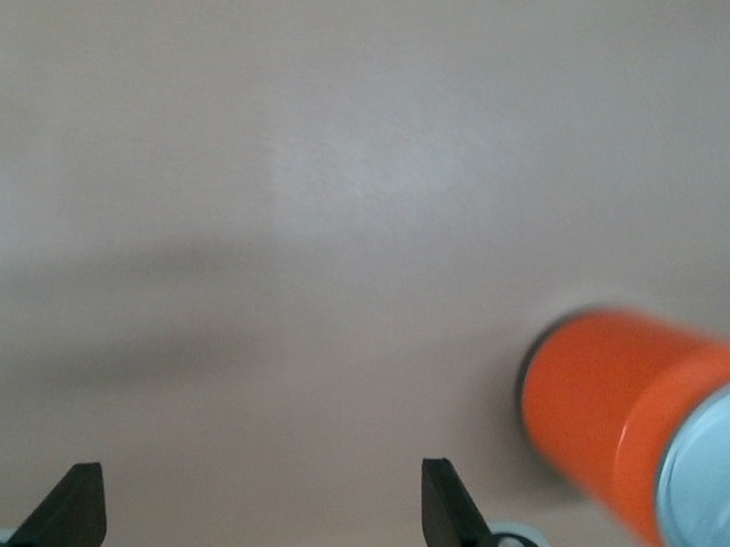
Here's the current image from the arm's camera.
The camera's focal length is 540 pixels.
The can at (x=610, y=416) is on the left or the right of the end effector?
right
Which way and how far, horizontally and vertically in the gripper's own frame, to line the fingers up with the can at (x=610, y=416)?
right by 257 millimetres; down by 83 millimetres
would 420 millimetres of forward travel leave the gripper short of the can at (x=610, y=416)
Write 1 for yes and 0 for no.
0
